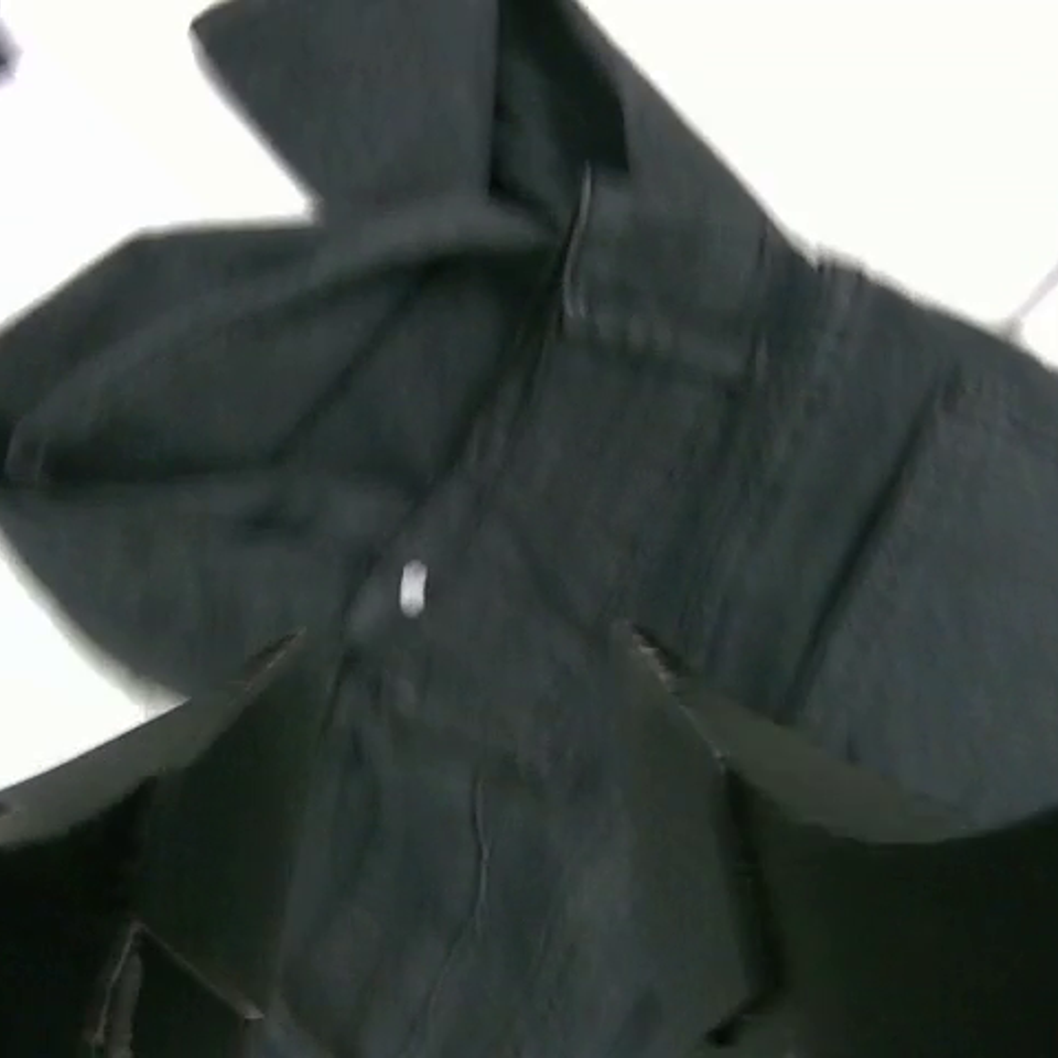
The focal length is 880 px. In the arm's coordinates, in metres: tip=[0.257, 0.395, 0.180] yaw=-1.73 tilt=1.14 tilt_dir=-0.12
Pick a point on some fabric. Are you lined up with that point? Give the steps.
Fabric: pixel (823, 508)
Spot straight below the gripper: (519, 701)
Offset right in the picture ~ 0.087 m
Offset up in the picture ~ 0.047 m
Picture right, in the arm's axes = (cos(yaw), sin(yaw)) = (cos(-1.73), sin(-1.73)) = (-0.159, -0.987)
Picture up, in the arm's axes = (-sin(yaw), cos(yaw)) = (0.987, -0.159)
Move = offset right * picture right + offset up * picture up = 0.087 * (-0.159, -0.987) + 0.047 * (0.987, -0.159) = (0.033, -0.093) m
Target = tip + move = (0.257, 0.395) + (0.033, -0.093) = (0.290, 0.302) m
Length of the move = sqrt(0.033**2 + (-0.093)**2) = 0.099 m
Lined up (within 0.02 m)? 0.099 >= 0.02, so no
